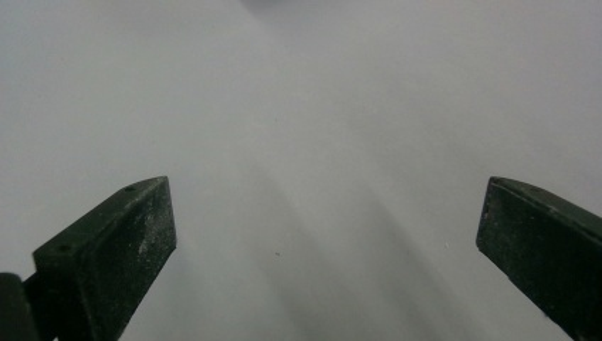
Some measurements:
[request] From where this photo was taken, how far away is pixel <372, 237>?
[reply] 5.0 inches
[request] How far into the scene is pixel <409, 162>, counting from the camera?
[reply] 5.5 inches
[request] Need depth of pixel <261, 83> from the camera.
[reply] 6.3 inches
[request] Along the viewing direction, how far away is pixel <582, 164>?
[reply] 5.5 inches
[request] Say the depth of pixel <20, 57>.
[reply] 6.7 inches
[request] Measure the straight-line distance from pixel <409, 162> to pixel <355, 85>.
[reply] 1.9 inches
